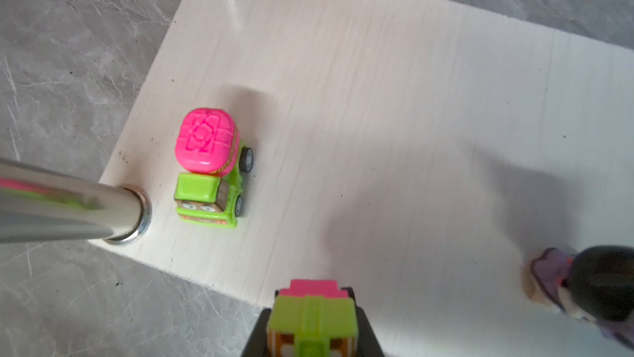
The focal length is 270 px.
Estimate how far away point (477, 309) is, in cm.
13.5
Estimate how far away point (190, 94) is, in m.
0.16
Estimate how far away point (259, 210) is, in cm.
14.6
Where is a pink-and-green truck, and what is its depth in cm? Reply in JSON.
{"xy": [313, 334], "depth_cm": 7.1}
